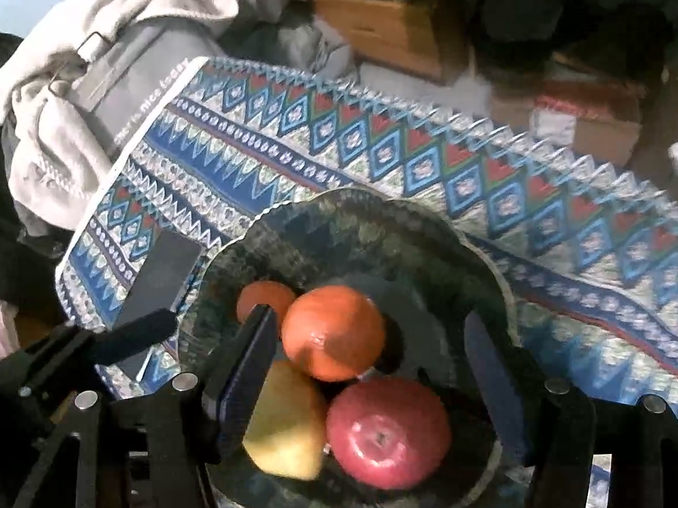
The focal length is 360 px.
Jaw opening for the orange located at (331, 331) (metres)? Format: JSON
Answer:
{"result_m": 0.063}
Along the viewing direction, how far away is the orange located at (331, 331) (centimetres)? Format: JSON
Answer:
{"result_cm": 20.8}
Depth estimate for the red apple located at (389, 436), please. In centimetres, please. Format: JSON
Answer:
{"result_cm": 16.5}
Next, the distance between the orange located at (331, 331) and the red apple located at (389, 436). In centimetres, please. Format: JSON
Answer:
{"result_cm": 7.2}
